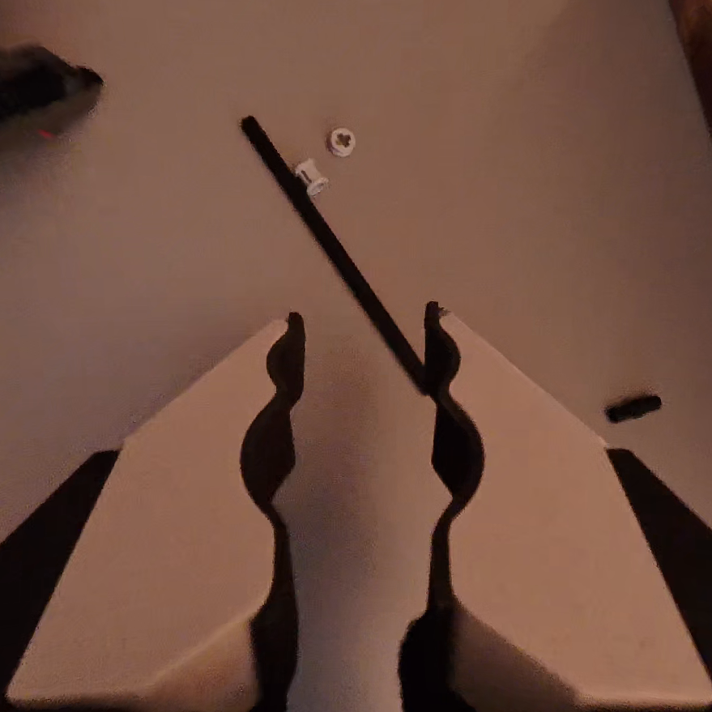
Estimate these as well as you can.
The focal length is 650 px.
The camera sees pixel (325,592) at a depth of 0.171 metres.
In the real scene, pixel (33,434) and pixel (164,512) are separated by 0.102 metres, point to point.
Pixel (41,98) and pixel (325,592) are 0.140 metres apart.
The picture puts pixel (33,434) at a depth of 0.166 metres.
Checking pixel (41,98) against pixel (173,589), the one with less depth is pixel (173,589).
Of pixel (663,5) and pixel (164,512), the one with the larger depth is pixel (663,5).
In this image, the depth of pixel (231,152) is roughly 0.192 metres.
Straight-line distance, pixel (173,589) to pixel (231,152): 0.148 metres.
